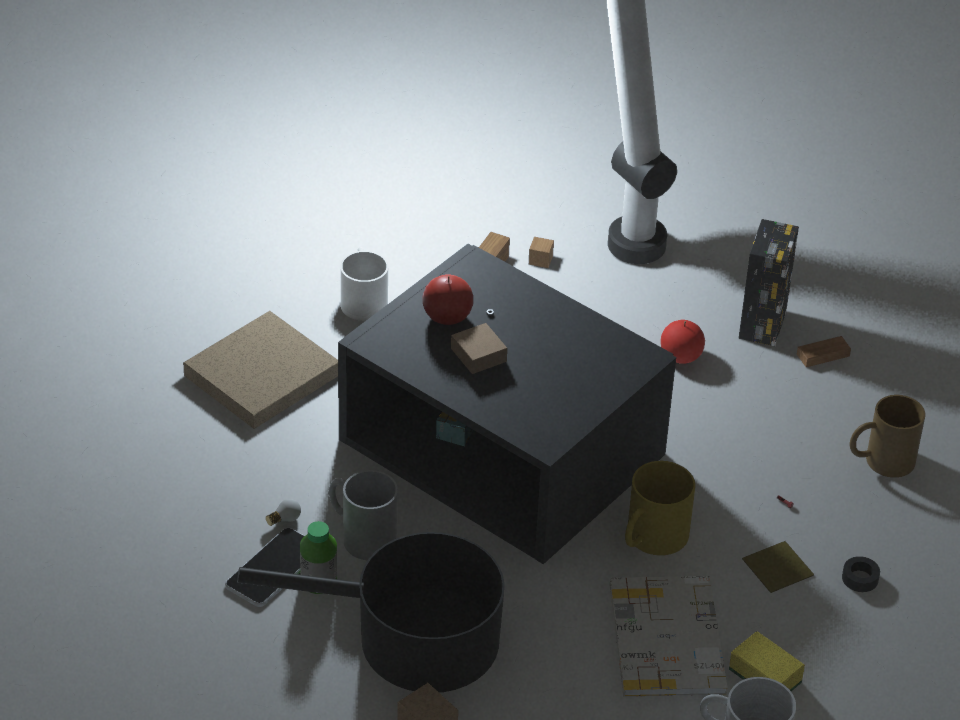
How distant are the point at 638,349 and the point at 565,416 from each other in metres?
0.18

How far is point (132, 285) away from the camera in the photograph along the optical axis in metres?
4.18

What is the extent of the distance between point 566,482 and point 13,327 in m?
0.98

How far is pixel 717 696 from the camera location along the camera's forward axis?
3479mm

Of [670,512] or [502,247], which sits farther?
[502,247]

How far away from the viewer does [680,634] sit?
3641mm

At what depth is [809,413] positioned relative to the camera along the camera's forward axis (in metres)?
4.01

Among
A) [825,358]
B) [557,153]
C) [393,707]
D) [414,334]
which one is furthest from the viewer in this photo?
[557,153]

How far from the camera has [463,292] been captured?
3793mm

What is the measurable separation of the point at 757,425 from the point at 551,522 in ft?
1.46

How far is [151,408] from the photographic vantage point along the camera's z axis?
3967 mm

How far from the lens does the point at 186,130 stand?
4.49m

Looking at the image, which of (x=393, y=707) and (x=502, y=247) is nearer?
(x=393, y=707)

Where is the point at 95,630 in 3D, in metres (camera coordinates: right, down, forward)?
(-0.540, 0.380, 3.630)

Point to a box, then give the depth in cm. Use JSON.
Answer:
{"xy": [768, 282], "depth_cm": 403.7}

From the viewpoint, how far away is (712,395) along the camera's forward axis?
4.03 m

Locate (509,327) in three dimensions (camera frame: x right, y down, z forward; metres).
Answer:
(0.044, -0.048, 3.831)

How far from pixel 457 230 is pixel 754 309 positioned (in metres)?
0.54
